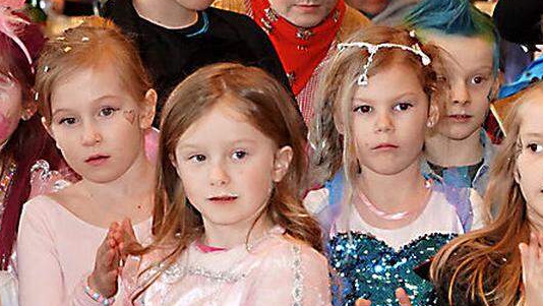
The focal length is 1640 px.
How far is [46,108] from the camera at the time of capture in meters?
3.96

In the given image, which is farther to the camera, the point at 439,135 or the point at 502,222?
the point at 439,135

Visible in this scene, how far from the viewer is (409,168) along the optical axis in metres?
3.93

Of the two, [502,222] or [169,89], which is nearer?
[502,222]

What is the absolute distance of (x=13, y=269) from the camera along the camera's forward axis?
13.2ft

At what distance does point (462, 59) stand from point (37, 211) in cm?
119

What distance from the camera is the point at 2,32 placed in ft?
13.7

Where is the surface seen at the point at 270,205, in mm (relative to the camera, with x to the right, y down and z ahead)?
(-1, 114, 3538)

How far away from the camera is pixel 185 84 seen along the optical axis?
11.7 feet

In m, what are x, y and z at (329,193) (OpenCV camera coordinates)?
(0.14, 0.10, 4.00)

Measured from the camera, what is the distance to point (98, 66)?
3907 millimetres

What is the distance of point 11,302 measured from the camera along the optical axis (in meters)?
3.92

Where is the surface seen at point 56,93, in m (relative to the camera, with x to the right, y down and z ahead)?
(-0.51, -0.14, 3.92)

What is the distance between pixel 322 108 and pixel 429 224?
0.42 meters

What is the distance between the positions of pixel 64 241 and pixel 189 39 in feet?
2.84

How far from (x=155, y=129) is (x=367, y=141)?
0.66 metres

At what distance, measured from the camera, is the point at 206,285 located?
342cm

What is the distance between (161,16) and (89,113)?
27.0 inches

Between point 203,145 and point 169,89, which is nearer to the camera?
point 203,145

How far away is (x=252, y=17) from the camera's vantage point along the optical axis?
4.89m

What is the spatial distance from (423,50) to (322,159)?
1.21 ft
